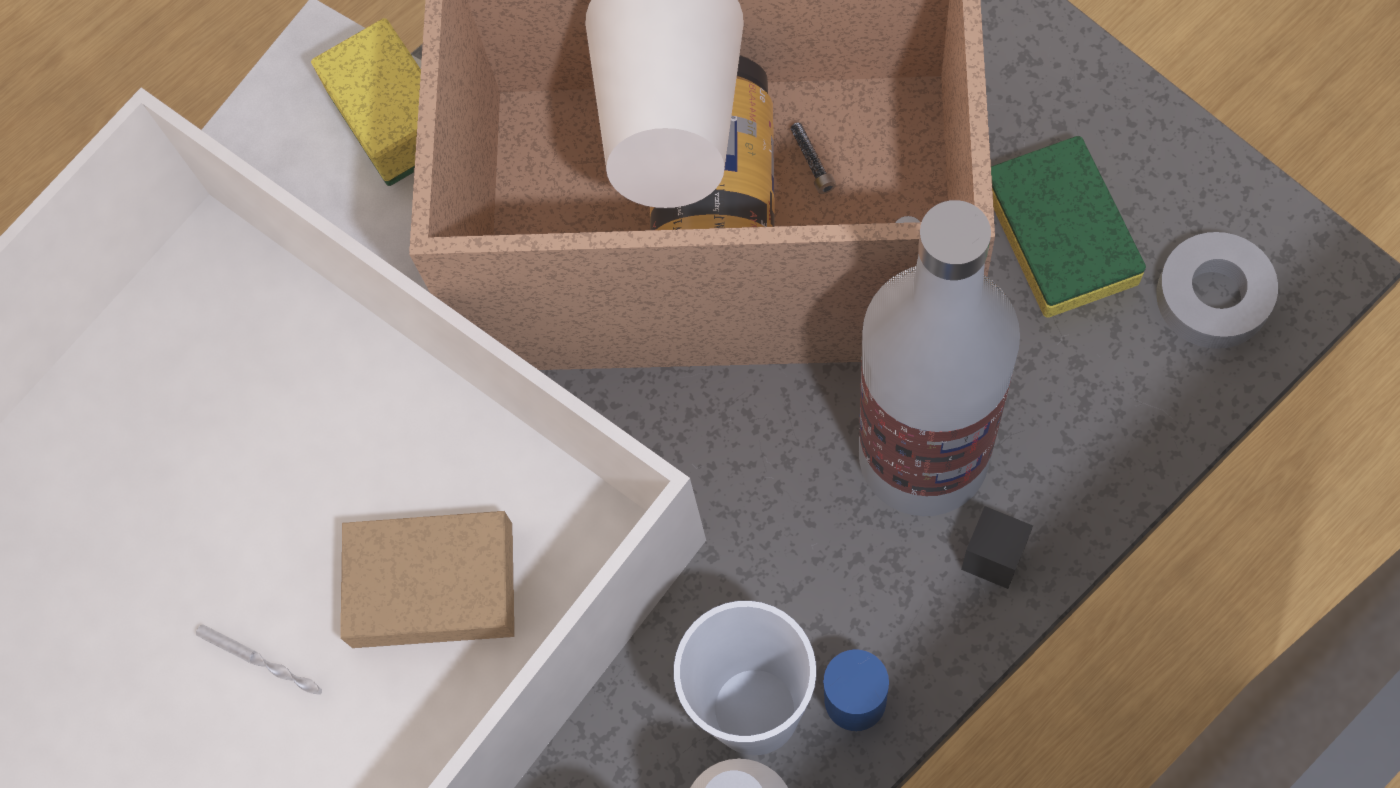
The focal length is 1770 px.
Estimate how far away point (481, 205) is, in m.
1.064
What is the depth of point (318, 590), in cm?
102.9
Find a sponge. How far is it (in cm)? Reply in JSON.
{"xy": [376, 95], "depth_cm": 109.8}
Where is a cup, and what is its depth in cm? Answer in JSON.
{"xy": [745, 675], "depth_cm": 99.3}
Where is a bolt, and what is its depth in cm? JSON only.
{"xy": [813, 160], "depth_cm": 109.2}
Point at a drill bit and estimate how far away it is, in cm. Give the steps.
Position in the image: (255, 658)
Edge pixels: (197, 628), (321, 692)
Size in pixels = sqrt((321 - 197)^2 + (692 - 628)^2) = 140 px
Actual size ≈ 8.3 cm
Distance from the camera = focal length * actual size / size in pixels = 1770 * 8.3 / 140 = 104.9 cm
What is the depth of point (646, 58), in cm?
94.5
